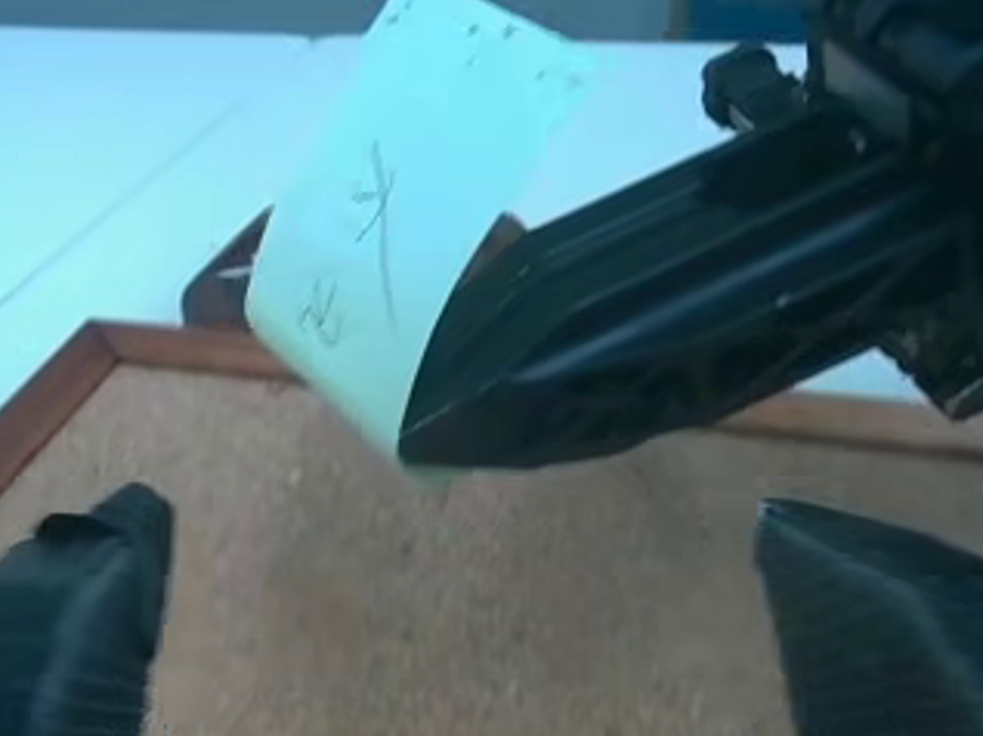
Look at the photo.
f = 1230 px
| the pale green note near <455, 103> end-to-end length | 5.6 centimeters |
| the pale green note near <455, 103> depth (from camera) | 16.1 centimeters |
